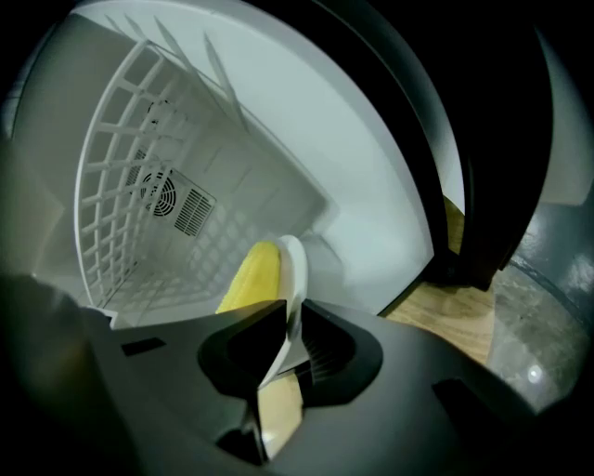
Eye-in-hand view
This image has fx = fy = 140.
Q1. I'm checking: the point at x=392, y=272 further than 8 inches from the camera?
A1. No.

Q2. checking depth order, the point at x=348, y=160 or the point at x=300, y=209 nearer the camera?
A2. The point at x=348, y=160.

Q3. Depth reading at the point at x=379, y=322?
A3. 2.5 inches.

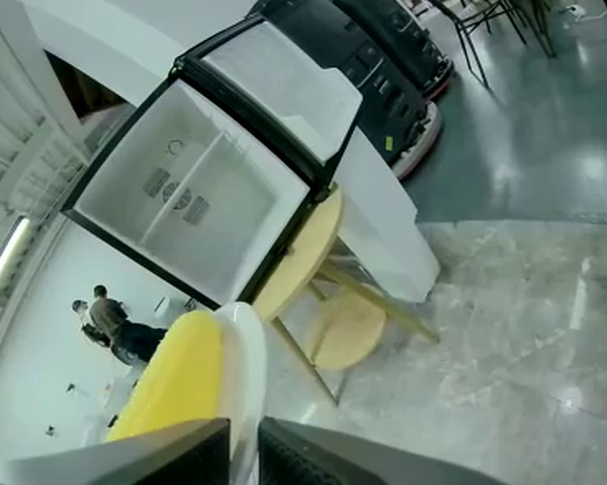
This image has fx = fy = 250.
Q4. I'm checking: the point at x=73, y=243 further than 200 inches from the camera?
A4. No.

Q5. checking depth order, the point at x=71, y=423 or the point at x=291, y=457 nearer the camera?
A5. The point at x=291, y=457.

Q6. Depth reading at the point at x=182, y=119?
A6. 24.9 inches.

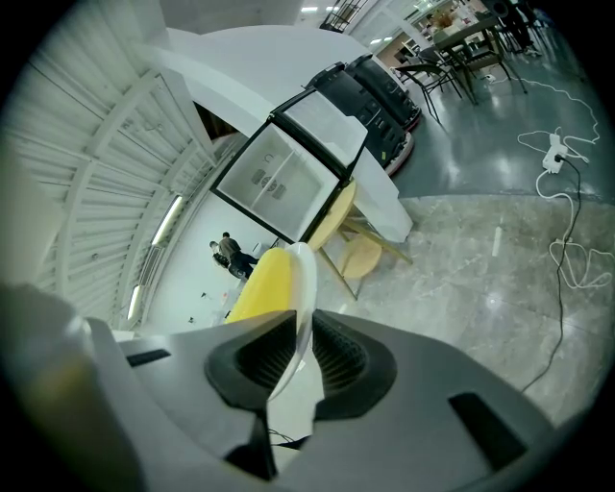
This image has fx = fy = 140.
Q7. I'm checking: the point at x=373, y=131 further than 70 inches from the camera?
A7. No.

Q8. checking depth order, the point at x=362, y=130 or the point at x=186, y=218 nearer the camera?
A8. The point at x=362, y=130.

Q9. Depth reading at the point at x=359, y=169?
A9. 30.7 inches.

